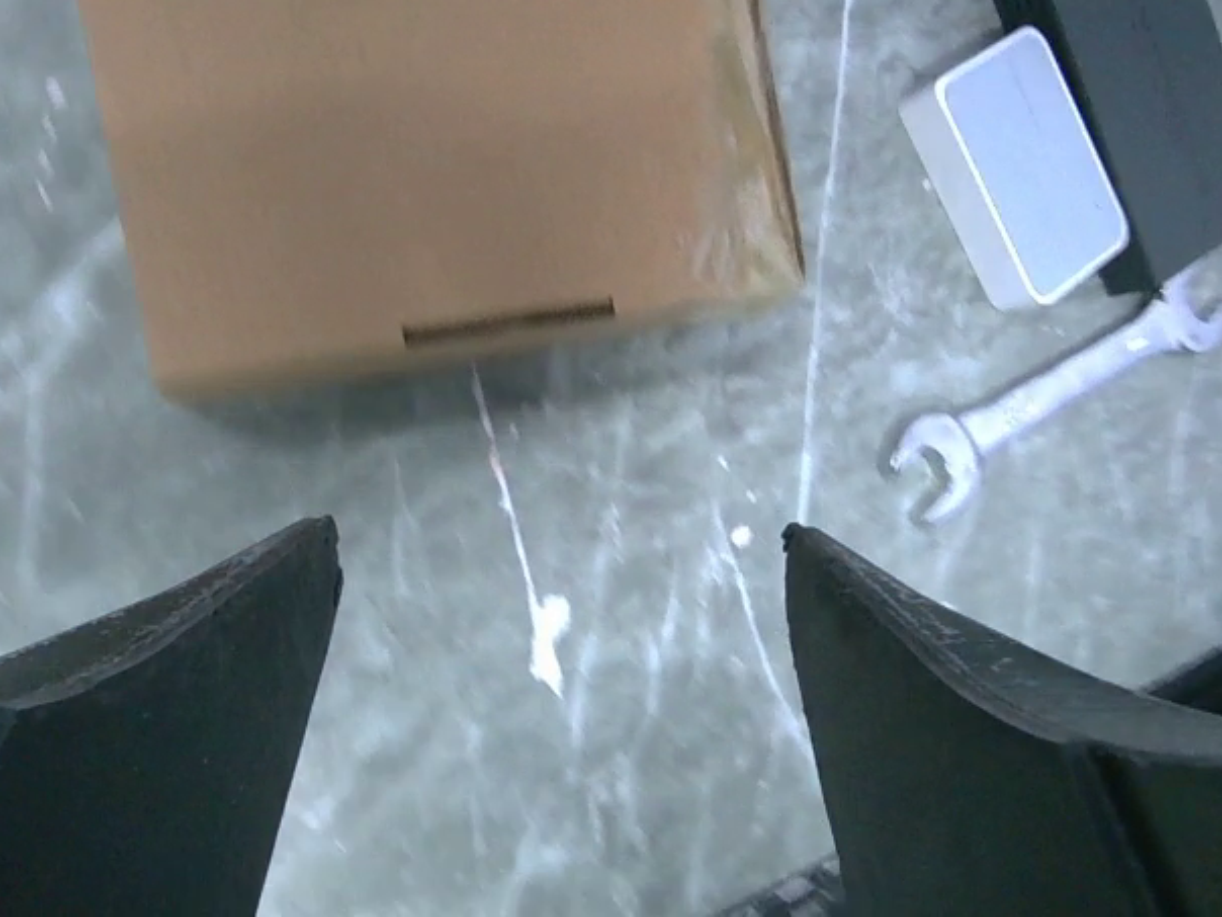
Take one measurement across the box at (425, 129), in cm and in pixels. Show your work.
Physical span ~ 18.2 cm
Opposite edges: (114, 176), (768, 78)
Apparent span = sqrt((768 - 114)**2 + (176 - 78)**2) = 661 px
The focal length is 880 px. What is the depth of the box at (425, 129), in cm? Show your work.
Depth = focal length * physical span / apparent span = 880 * 18.2 / 661 = 24.2 cm
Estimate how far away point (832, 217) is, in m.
0.350
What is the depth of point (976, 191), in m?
0.355
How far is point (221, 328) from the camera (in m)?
0.205
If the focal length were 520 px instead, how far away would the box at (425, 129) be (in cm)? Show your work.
Depth = focal length * physical span / apparent span = 520 * 18.2 / 661 = 14.3 cm
